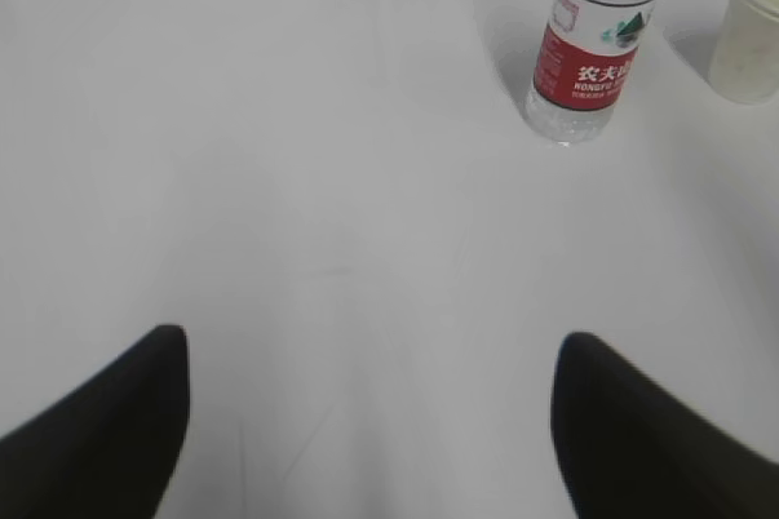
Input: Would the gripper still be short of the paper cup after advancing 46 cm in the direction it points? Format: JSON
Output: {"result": false}
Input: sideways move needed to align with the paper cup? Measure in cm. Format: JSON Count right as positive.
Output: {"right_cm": 26.0}
